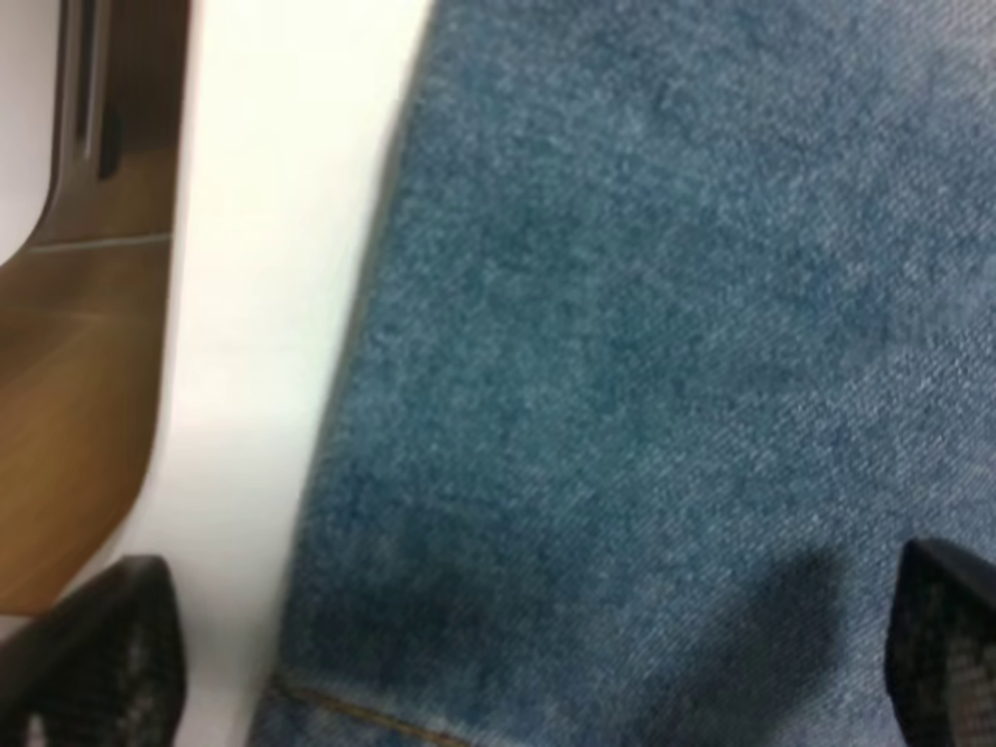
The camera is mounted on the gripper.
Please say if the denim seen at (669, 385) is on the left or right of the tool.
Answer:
right
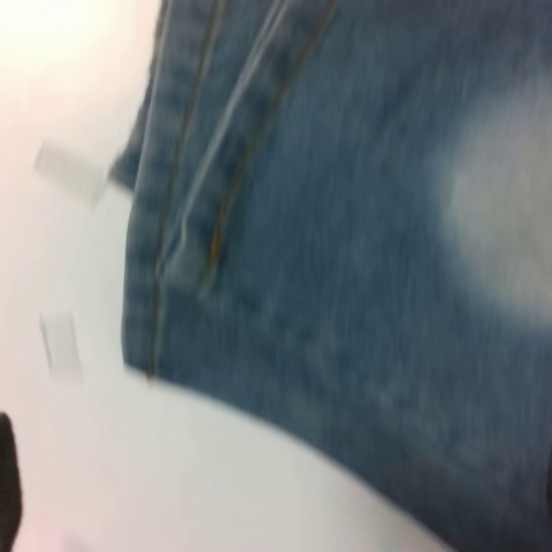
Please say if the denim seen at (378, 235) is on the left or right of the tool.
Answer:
right
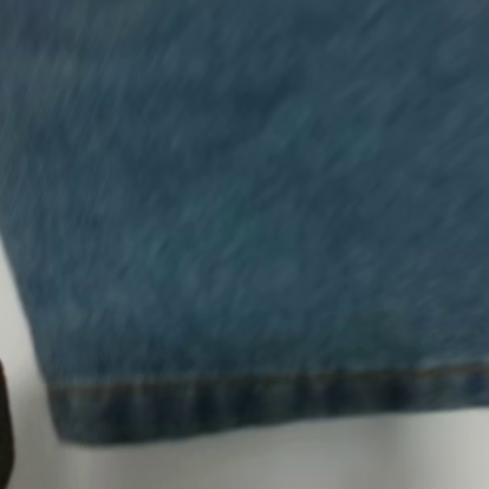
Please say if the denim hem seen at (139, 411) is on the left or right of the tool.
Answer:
left
